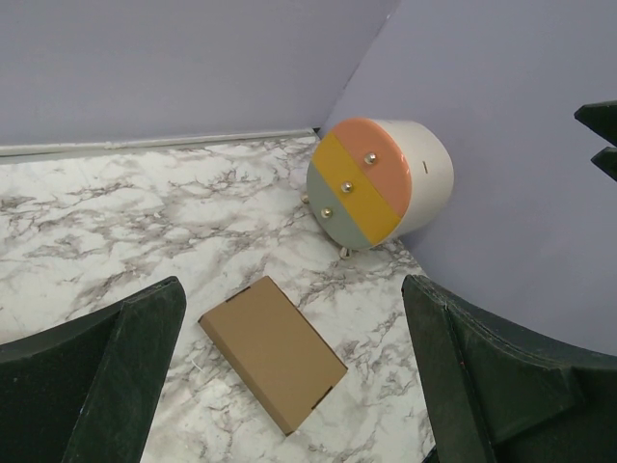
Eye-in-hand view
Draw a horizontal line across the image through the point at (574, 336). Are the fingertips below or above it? The fingertips appear above the point at (574, 336) in the image.
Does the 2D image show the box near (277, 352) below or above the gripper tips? The box near (277, 352) appears below the gripper tips in the 2D image.
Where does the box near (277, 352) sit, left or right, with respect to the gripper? Going by the photo, left.
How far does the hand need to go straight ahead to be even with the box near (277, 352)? Estimated 142 mm.
